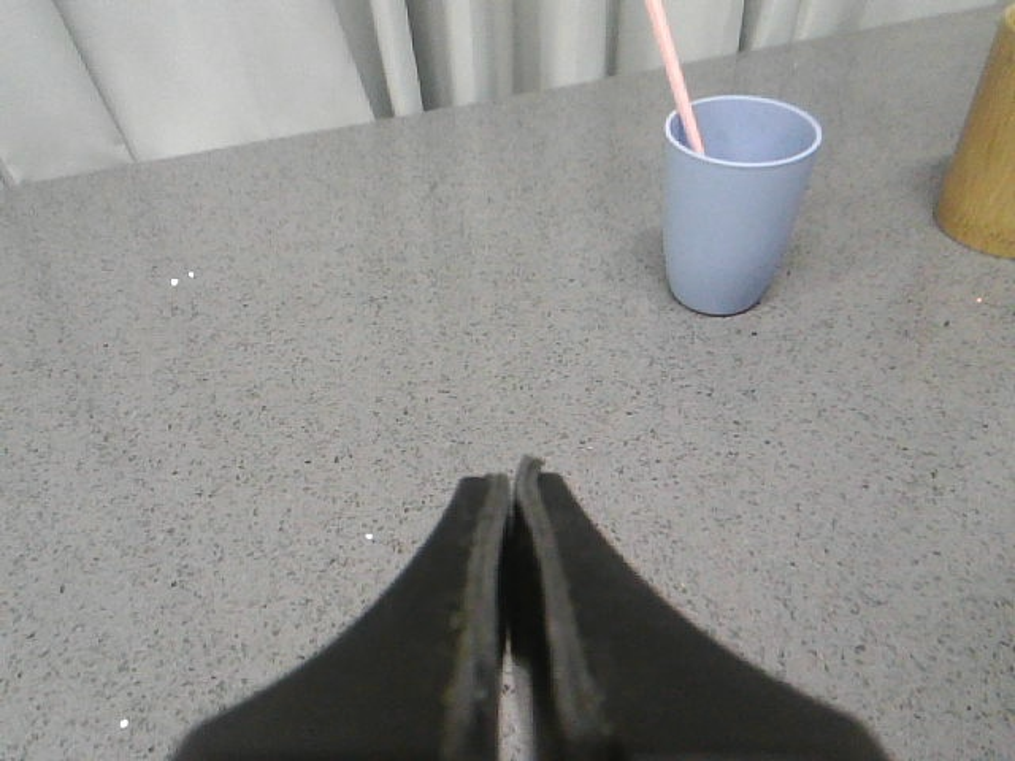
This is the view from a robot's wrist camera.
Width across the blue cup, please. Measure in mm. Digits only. 67
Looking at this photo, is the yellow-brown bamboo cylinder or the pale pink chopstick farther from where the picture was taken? yellow-brown bamboo cylinder
